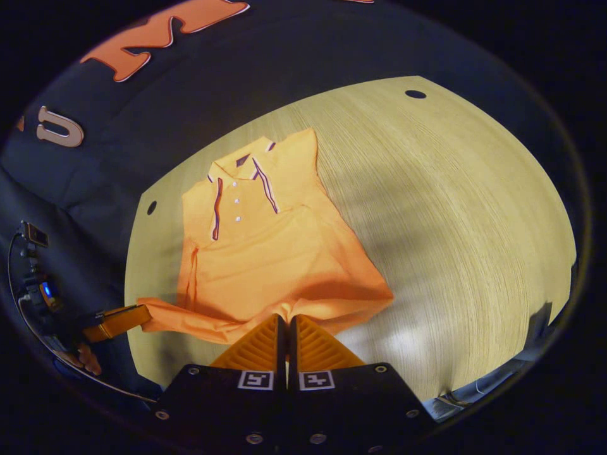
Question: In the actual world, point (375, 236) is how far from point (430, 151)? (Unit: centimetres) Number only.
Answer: 19

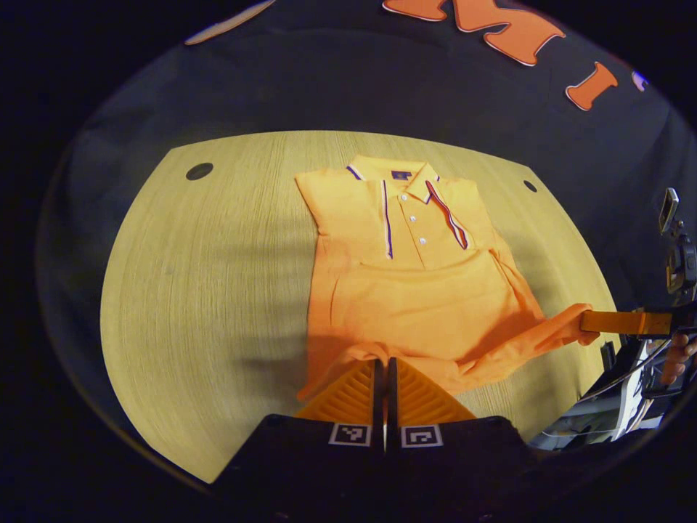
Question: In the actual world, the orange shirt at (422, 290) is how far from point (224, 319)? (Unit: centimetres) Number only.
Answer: 25

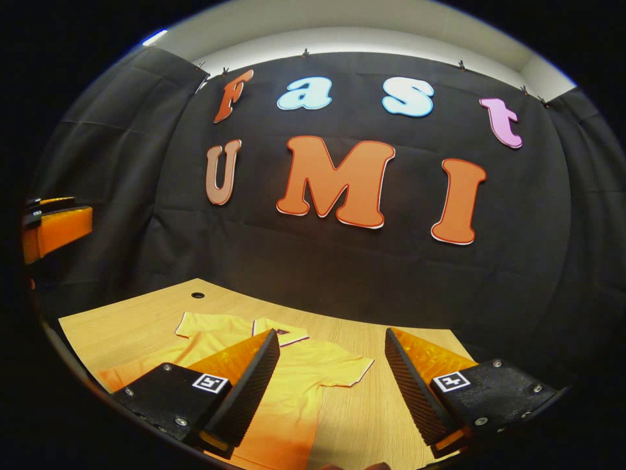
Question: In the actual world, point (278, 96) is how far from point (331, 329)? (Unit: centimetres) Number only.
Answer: 100

